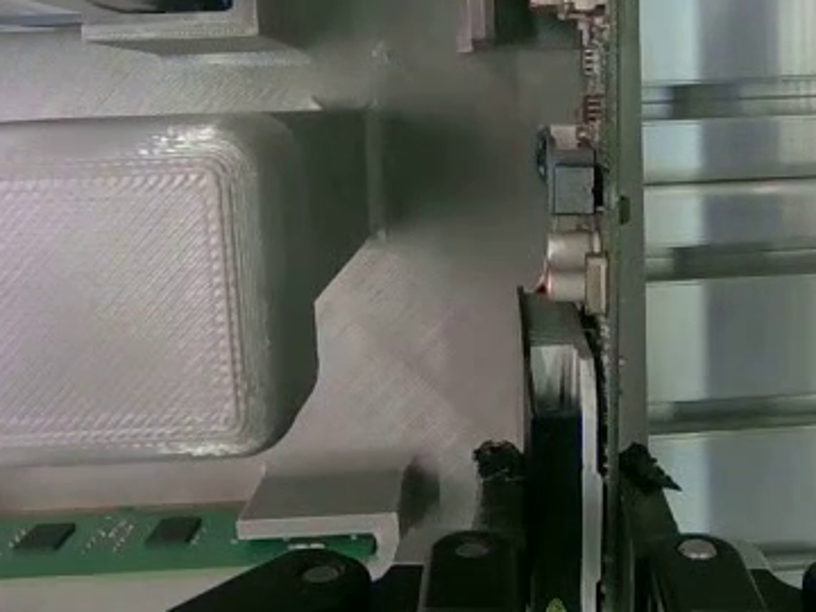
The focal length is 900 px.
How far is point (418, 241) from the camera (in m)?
0.217
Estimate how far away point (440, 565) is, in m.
0.102
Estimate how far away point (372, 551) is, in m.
0.199
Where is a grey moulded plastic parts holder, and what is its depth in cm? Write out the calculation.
Pixel: (132, 268)
Edges: (141, 119), (156, 456)
Size in the image = √((156 − 141)² + (456 − 119)²) = 337 px
Actual size ≈ 2.8 cm
Distance = focal length × actual size / size in the image = 900 × 2.8 / 337 = 7.5 cm
